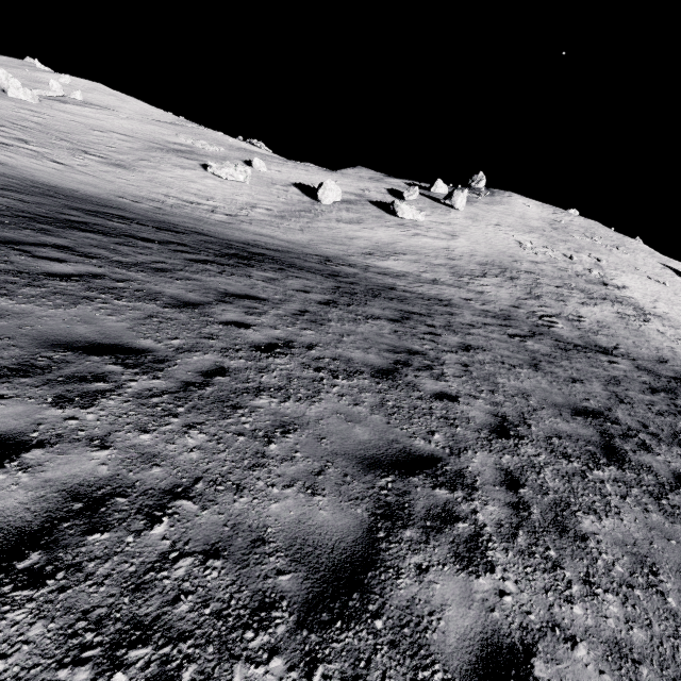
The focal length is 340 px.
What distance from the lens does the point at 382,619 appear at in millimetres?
2357

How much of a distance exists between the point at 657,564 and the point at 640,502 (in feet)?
4.20

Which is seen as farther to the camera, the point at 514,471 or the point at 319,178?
the point at 319,178

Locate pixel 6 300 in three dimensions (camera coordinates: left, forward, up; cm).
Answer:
(481, 491, 57)

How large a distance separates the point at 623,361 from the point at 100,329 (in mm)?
17057

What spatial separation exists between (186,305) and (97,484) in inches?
179

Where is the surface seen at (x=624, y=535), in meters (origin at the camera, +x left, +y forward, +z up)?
(-3.28, 3.94, -2.26)

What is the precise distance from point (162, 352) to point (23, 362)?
1427 mm

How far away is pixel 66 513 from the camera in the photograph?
2.41 metres

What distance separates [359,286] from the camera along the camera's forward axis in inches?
532

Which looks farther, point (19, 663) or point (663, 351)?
point (663, 351)

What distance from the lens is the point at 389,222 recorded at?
103 ft

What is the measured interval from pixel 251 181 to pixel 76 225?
2485 centimetres

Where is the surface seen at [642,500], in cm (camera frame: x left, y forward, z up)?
(-422, 476, -224)

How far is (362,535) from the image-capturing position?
2.94 m

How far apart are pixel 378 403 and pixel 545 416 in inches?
146

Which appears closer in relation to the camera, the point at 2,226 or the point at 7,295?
the point at 7,295

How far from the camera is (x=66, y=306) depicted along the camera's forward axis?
5.24m

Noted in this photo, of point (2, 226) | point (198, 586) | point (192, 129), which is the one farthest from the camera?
point (192, 129)

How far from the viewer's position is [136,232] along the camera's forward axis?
11.6 m

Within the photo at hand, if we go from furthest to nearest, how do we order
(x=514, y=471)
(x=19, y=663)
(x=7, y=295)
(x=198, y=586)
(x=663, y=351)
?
(x=663, y=351) > (x=7, y=295) > (x=514, y=471) > (x=198, y=586) > (x=19, y=663)

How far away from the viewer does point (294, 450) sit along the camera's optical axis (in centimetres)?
369

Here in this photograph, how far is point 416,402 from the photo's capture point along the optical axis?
5.59m
